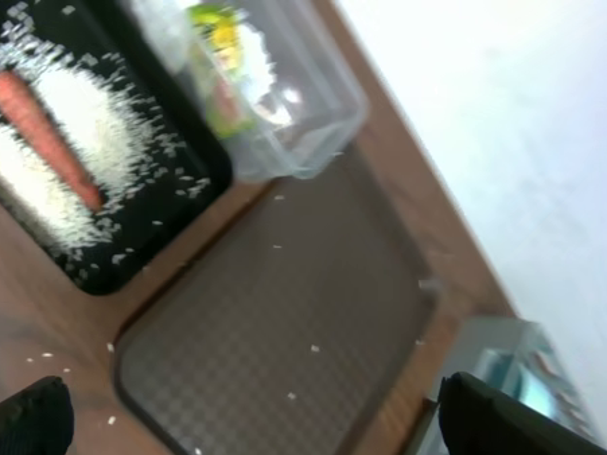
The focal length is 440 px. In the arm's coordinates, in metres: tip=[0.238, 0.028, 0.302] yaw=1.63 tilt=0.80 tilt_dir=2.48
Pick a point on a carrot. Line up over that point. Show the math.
Carrot: at (45, 137)
Where the gripper would land: (32, 317)
Gap right in the picture ≈ 0.001 m
Gap up in the picture ≈ 0.149 m
Picture right, in the arm's axes = (cos(yaw), sin(yaw)) = (cos(1.63), sin(1.63)) = (-0.059, 0.998)
Picture up, in the arm's axes = (-sin(yaw), cos(yaw)) = (-0.998, -0.059)
Move = gap right × picture right + gap up × picture up = 0.001 × (-0.059, 0.998) + 0.149 × (-0.998, -0.059) = (-0.149, -0.008) m
Target = tip + move = (0.238, 0.028) + (-0.149, -0.008) = (0.089, 0.020) m
Length of the move = √((-0.149)² + (-0.008)²) = 0.149 m
Lined up before moving (within 0.02 m)? 0.149 ≥ 0.02, so no
